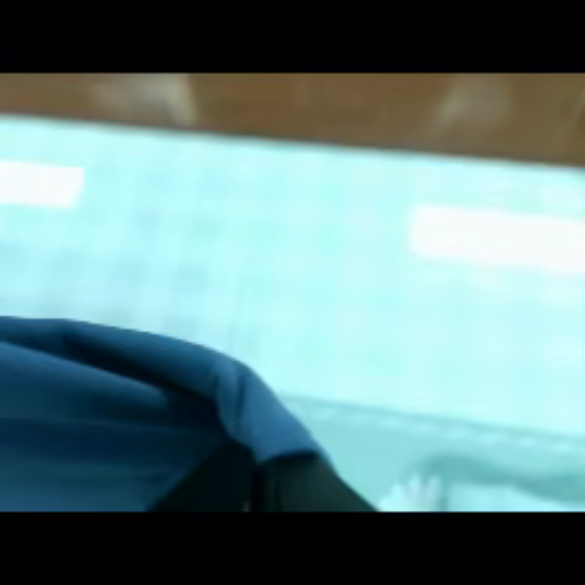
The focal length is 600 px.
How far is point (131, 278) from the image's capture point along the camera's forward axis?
0.73 metres

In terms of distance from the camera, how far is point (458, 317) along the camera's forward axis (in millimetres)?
685

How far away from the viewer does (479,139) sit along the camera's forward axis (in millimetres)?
785

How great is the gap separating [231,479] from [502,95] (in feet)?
2.69

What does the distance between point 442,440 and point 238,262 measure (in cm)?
31.2

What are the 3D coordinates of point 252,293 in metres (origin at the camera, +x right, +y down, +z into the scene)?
(-0.002, -0.037, 0.714)

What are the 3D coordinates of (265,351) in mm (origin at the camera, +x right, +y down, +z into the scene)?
(13, 30, 681)

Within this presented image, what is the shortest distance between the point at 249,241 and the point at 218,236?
41 millimetres

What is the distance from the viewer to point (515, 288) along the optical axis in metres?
0.70

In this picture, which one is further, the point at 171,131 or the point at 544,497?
the point at 171,131

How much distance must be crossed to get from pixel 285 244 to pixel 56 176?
328 millimetres

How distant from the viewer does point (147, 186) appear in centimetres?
79.3

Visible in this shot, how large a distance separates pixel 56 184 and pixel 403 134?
18.43 inches

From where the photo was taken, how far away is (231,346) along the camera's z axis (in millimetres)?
687

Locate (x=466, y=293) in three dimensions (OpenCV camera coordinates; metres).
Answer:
(0.247, -0.036, 0.697)

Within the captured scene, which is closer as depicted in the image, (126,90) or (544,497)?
(544,497)

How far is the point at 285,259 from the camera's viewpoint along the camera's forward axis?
732mm

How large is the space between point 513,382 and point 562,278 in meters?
0.15

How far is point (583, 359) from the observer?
2.157 ft

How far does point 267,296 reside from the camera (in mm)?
712
